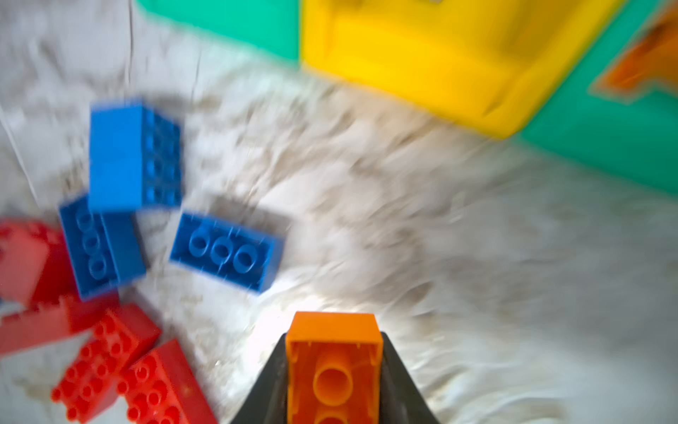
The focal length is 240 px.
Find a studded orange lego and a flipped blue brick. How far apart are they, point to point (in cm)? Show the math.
Studded orange lego: pixel (333, 343), depth ≈ 7.7 cm
Flipped blue brick: pixel (135, 147), depth ≈ 15.4 cm
Gap across the image ≈ 15.1 cm
Depth gap = 15.4 − 7.7 = 7.7 cm
Distance = √(gap across the image² + depth gap²) = √(15.1² + 7.7²) = 16.9 cm
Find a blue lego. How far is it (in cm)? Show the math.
Pixel: (229, 251)
Edges: (218, 277), (235, 224)
Apparent size = √((235 − 218)² + (277 − 224)²) = 56 px
True size ≈ 3.3 cm
Distance from the camera = focal length × true size ÷ apparent size = 240 × 3.3 ÷ 56 = 14.1 cm
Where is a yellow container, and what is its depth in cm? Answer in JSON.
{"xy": [476, 59], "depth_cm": 10.9}
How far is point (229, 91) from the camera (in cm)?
17.8
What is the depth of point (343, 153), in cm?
16.3
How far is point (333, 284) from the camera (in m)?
0.157
